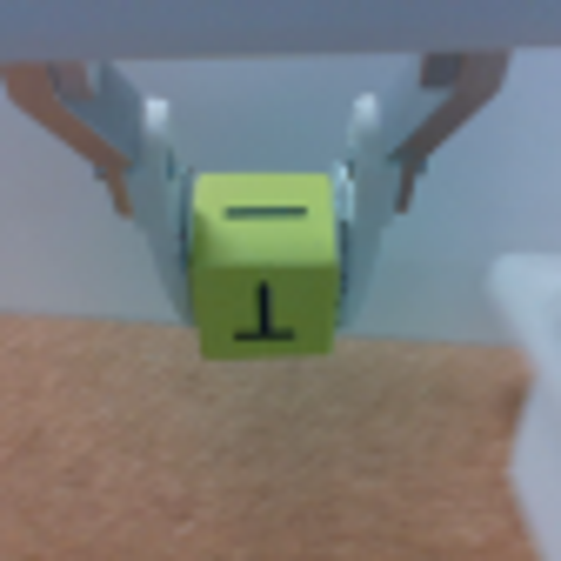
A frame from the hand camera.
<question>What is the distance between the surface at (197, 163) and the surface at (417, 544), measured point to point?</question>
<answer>24.3 centimeters.</answer>
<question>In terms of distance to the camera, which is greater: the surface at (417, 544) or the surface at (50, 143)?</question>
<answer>The surface at (50, 143).</answer>
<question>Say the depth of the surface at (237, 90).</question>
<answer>40.0 centimeters.</answer>
